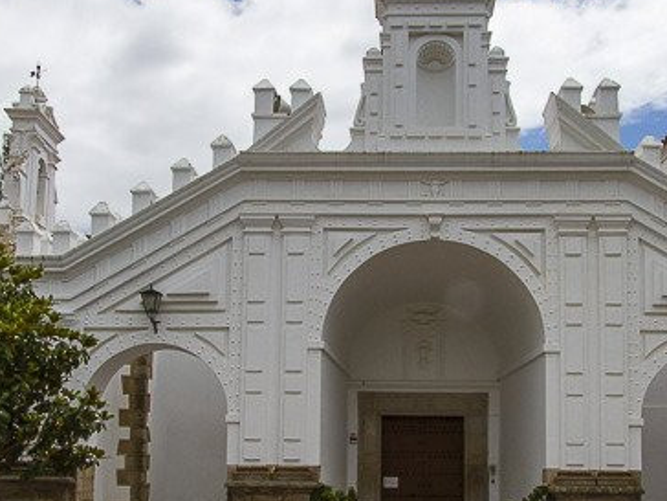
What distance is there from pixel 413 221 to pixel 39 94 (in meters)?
7.78

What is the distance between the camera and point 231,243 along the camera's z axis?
52.9 ft

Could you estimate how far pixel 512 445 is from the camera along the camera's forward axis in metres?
18.6

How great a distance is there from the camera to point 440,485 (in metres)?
20.0

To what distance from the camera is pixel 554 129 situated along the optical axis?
16524mm

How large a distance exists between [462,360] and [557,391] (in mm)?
4689

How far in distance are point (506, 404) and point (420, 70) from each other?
6166mm

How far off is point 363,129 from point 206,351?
3.95 m

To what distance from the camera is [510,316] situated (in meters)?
17.8

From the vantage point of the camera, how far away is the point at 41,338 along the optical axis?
45.7ft

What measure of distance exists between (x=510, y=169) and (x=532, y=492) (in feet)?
15.0

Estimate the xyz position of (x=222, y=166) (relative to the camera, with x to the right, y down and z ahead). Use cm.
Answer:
(-161, -122, 1612)

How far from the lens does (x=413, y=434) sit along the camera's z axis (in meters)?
20.2

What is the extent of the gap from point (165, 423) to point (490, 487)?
602 centimetres

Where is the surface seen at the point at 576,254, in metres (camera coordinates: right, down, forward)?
(3.43, 0.05, 15.84)

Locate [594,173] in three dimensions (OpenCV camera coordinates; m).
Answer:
(3.71, -1.10, 15.92)

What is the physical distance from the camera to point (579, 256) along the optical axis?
15.8 m

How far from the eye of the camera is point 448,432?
2024 centimetres

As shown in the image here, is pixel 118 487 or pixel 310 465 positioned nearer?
pixel 310 465
